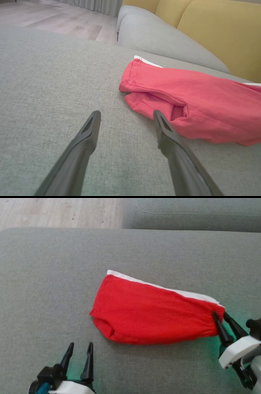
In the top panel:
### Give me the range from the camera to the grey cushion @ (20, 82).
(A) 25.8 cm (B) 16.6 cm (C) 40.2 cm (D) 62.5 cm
(B)

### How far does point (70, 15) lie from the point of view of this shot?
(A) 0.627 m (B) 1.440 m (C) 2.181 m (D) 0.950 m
(C)

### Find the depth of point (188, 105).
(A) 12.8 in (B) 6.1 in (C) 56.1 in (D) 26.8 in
(B)

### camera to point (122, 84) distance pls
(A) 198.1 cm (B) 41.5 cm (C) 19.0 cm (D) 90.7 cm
(C)

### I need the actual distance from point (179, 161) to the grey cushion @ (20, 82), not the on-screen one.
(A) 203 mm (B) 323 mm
(A)

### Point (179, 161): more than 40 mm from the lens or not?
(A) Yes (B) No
(A)

